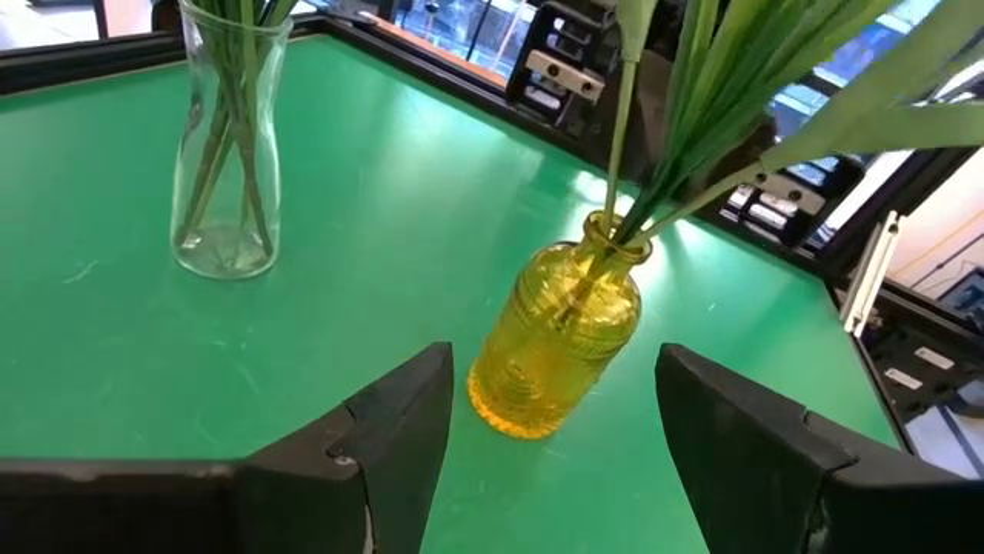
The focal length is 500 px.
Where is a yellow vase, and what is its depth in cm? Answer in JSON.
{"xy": [555, 340], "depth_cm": 22.4}
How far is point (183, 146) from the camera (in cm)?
25.2
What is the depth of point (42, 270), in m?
0.250
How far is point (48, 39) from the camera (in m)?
0.396
